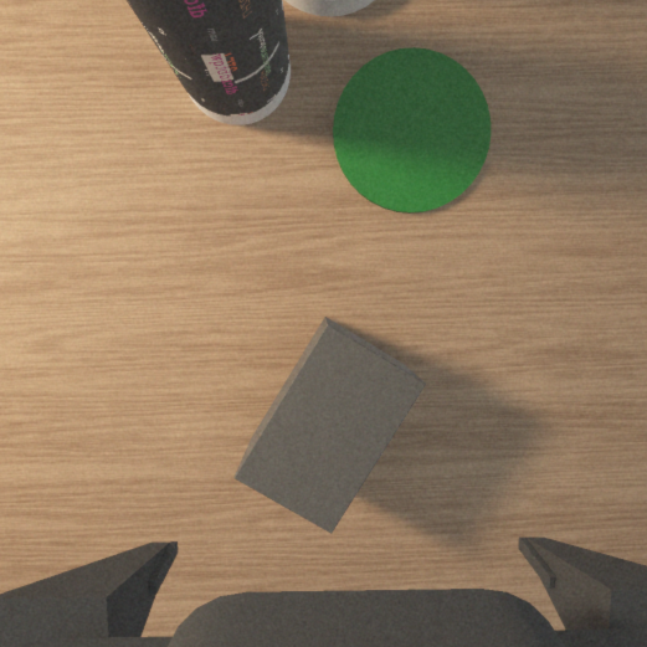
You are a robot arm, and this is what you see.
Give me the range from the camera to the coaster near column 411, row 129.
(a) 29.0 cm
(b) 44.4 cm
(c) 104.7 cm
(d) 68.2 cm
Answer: (a) 29.0 cm
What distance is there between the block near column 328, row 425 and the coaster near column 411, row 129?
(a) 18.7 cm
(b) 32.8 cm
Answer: (a) 18.7 cm
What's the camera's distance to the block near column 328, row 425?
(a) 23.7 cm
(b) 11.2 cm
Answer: (a) 23.7 cm
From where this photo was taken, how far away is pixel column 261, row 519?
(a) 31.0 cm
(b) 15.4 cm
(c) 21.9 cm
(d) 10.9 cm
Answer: (a) 31.0 cm
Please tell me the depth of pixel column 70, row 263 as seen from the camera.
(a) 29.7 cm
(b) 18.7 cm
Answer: (a) 29.7 cm
